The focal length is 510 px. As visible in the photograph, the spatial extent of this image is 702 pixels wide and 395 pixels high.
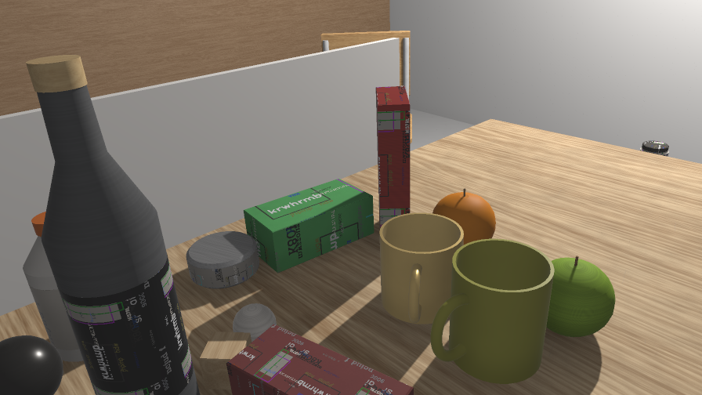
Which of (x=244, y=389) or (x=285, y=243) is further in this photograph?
(x=285, y=243)

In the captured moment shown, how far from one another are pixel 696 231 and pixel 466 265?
38.8 cm

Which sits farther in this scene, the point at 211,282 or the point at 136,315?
the point at 211,282

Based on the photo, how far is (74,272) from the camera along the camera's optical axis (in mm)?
339

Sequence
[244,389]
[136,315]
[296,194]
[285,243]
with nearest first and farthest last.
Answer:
1. [244,389]
2. [136,315]
3. [285,243]
4. [296,194]

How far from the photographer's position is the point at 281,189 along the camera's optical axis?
1.178 metres

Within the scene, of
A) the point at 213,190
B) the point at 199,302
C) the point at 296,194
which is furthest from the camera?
the point at 213,190

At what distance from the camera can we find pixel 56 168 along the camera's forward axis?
0.334 meters

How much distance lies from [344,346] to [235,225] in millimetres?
311

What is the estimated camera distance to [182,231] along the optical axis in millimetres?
1035

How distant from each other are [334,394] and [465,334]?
239 millimetres

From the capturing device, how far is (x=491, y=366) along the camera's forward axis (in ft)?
1.478

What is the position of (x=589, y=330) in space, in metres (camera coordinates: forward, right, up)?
(0.477, 0.221, -0.123)

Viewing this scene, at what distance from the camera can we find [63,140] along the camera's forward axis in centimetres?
32.3

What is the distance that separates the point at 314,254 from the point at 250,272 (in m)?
0.086

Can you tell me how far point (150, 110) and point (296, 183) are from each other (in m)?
0.384

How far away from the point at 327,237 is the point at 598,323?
0.326 meters

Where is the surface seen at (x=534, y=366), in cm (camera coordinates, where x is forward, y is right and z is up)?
(46.0, 16.4, -15.1)

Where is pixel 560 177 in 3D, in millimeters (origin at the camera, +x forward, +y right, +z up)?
(850, 346, 33)

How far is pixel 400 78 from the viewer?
2.486 m

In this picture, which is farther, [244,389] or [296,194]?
[296,194]

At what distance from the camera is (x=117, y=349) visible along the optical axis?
1.205ft

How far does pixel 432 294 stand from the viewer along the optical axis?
519mm
